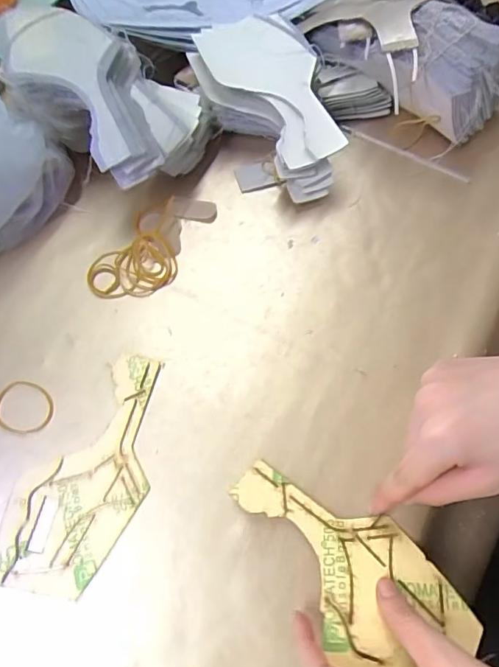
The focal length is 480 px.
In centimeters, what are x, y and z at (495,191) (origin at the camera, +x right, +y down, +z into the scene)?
(21.6, -12.4, 41.9)

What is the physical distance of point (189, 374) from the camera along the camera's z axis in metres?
0.359

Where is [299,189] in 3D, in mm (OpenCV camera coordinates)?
(43, -122, 410)

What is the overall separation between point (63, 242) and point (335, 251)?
0.231 meters

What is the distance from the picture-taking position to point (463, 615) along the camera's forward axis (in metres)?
0.276

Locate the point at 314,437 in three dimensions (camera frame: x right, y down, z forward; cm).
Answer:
(4.6, 7.3, 33.7)

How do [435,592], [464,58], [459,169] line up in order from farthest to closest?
[459,169] → [464,58] → [435,592]

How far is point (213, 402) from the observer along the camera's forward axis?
1.146 ft

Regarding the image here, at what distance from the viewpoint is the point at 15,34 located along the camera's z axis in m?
0.393

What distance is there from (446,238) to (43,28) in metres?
0.367

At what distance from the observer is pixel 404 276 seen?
0.386 m

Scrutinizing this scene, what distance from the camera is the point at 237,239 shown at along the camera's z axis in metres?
0.413

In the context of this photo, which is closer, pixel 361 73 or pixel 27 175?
pixel 27 175

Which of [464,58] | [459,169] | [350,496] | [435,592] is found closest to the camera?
[435,592]

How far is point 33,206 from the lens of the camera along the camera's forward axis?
41.8 cm

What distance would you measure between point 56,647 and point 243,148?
16.29 inches

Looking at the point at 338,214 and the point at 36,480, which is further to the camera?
the point at 338,214

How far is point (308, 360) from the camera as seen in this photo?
0.364 metres

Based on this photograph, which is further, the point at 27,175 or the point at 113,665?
the point at 27,175

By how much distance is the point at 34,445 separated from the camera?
34.6 centimetres

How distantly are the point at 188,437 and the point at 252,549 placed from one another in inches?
3.41

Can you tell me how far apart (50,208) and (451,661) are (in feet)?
1.400
